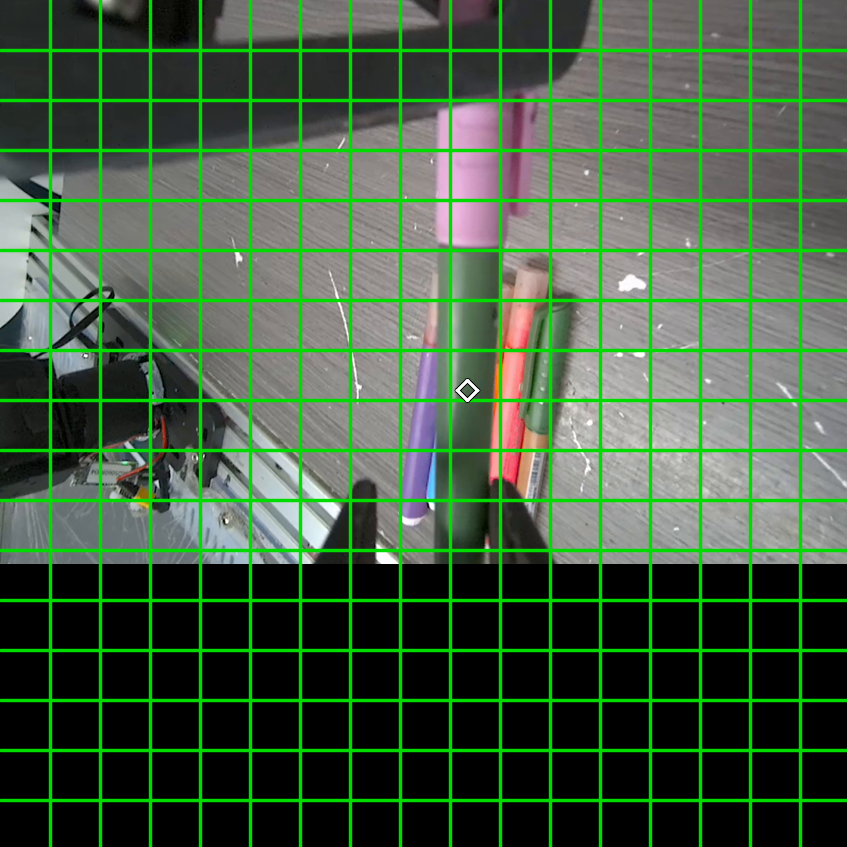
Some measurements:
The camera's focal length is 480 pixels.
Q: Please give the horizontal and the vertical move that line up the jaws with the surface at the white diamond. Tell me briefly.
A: Shift it 0.003 meters right and 0.030 meters up.
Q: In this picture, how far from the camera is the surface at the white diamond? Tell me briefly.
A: 0.079 meters from the camera.
